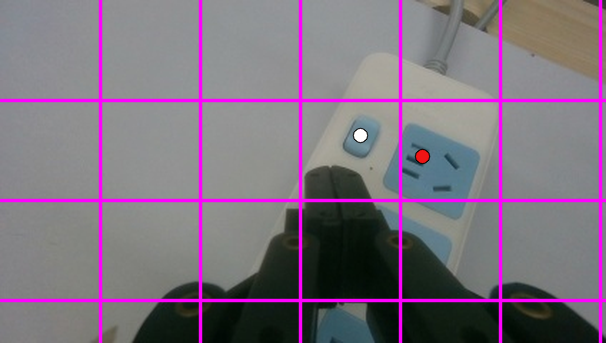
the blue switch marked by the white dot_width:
1.3 cm
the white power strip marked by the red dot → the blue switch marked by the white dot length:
2.9 cm
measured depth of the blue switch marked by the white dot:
13.9 cm
